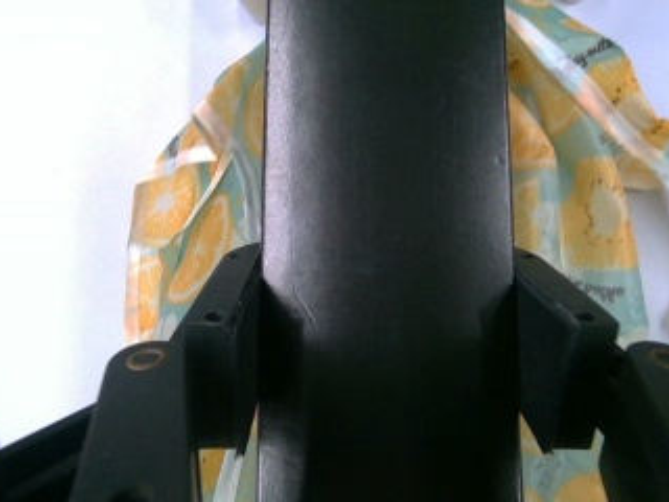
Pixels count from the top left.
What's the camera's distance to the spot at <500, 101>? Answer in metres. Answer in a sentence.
In this image, the depth of the spot at <500, 101> is roughly 0.091m.
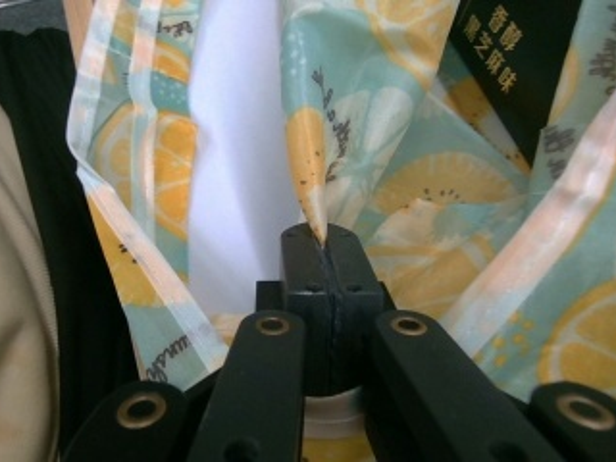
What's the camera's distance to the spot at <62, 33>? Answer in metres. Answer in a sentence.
In this image, the depth of the spot at <62, 33> is roughly 0.278m.
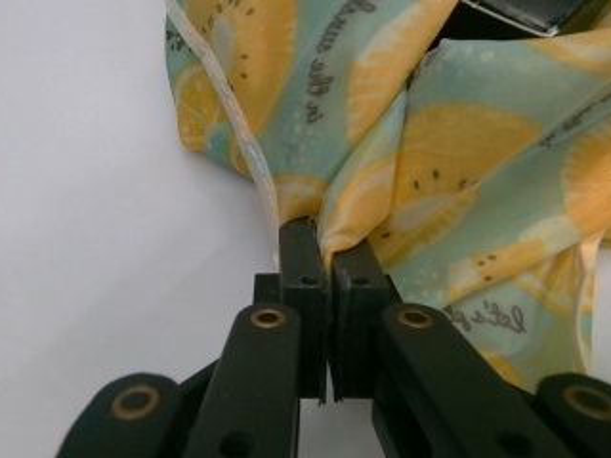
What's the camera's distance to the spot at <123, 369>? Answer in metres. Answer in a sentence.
In this image, the depth of the spot at <123, 369> is roughly 0.119m.
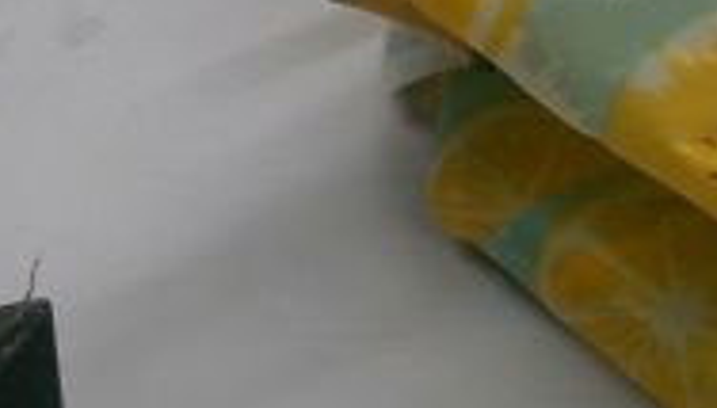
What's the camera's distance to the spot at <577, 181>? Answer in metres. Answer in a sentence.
In this image, the depth of the spot at <577, 181> is roughly 0.148m.
